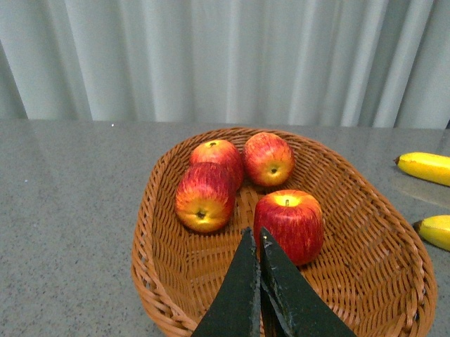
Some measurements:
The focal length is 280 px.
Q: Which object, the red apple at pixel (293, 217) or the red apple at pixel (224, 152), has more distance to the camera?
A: the red apple at pixel (224, 152)
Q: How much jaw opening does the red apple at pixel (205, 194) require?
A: approximately 6.1 centimeters
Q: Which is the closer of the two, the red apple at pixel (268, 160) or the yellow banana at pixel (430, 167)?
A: the red apple
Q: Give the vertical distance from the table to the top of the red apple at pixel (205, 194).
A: approximately 8.0 centimeters
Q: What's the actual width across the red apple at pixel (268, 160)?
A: approximately 6.3 centimeters
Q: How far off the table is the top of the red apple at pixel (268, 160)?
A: approximately 8.5 centimeters
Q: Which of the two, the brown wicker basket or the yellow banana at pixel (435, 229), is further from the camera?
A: the yellow banana
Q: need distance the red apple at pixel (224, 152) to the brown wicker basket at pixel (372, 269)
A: approximately 19.6 centimeters
